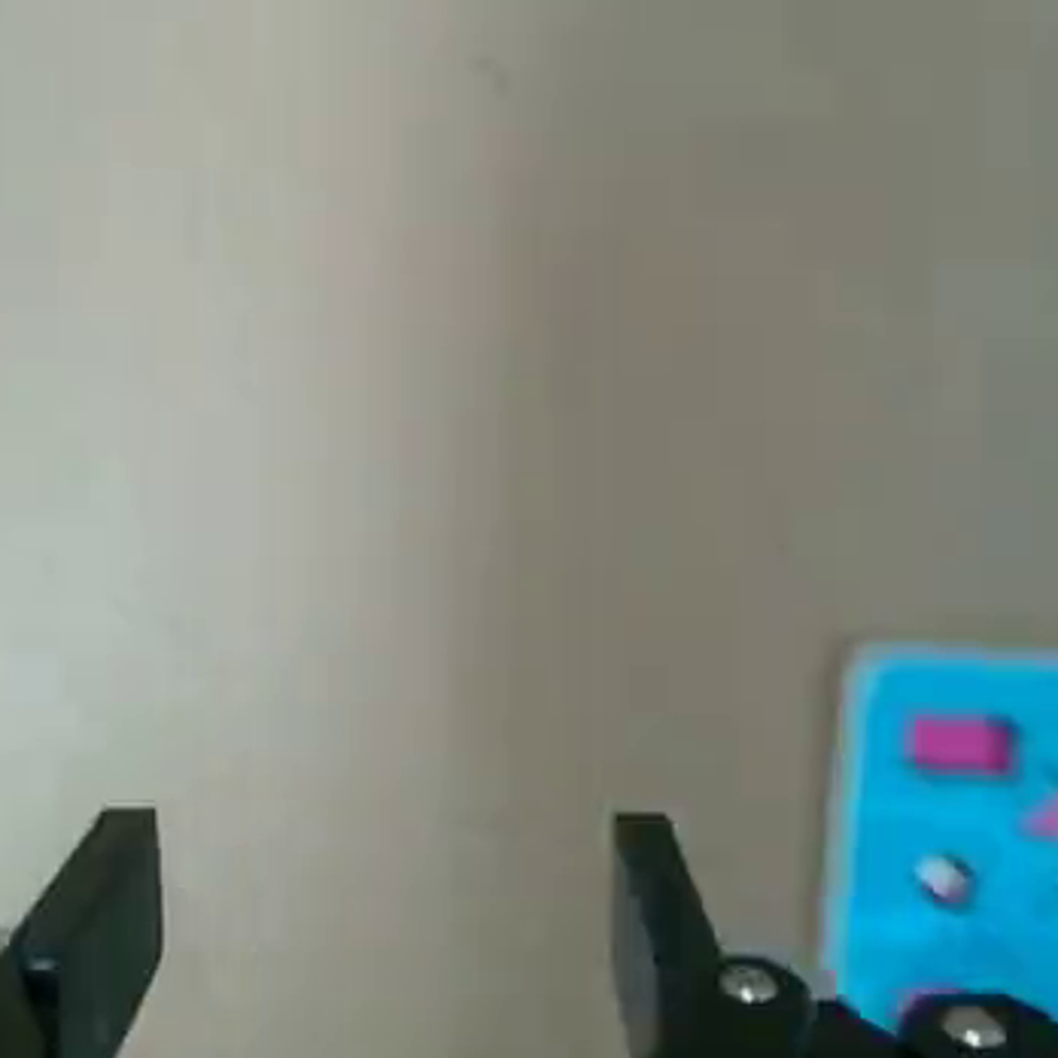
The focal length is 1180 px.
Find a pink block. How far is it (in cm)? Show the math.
Location: (943, 746)
Edges: (907, 741), (1013, 748)
Apparent size = sqrt((1013 - 907)**2 + (748 - 741)**2) = 106 px
Actual size ~ 2.4 cm
Distance from the camera = focal length * actual size / apparent size = 1180 * 2.4 / 106 = 26.7 cm
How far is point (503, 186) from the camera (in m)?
0.264
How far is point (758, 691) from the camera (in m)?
0.272
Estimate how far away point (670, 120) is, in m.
0.260
